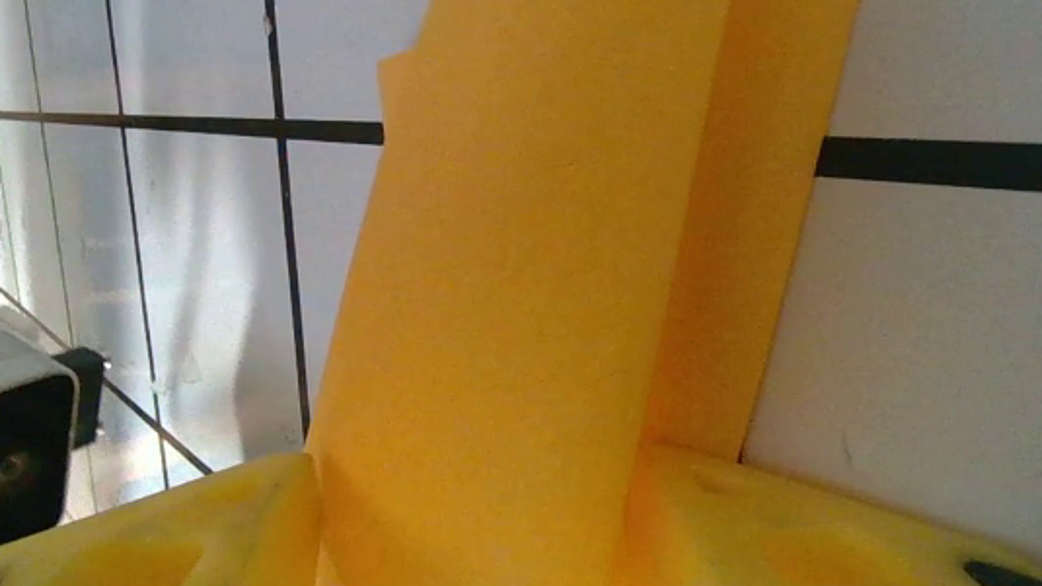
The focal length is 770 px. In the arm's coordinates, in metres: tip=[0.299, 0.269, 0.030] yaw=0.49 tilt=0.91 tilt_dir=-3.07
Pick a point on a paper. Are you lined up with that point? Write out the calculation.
Paper: pixel (571, 219)
Where the gripper would land if lowered vertically: (470, 490)
Gap right in the picture ≈ 0.015 m
Gap up in the picture ≈ 0.035 m
Picture right, in the arm's axes = (cos(yaw), sin(yaw)) = (cos(0.49), sin(0.49)) = (0.882, 0.471)
Picture up, in the arm's axes = (-sin(yaw), cos(yaw)) = (-0.471, 0.882)
Move = gap right * picture right + gap up * picture up = 0.015 * (0.882, 0.471) + 0.035 * (-0.471, 0.882) = (-0.003, 0.038) m
Target = tip + move = (0.299, 0.269) + (-0.003, 0.038) = (0.296, 0.307) m
Length of the move = sqrt((-0.003)^2 + 0.038^2) = 0.038 m
Lined up (within 0.02 m)? 0.038 >= 0.02, so no
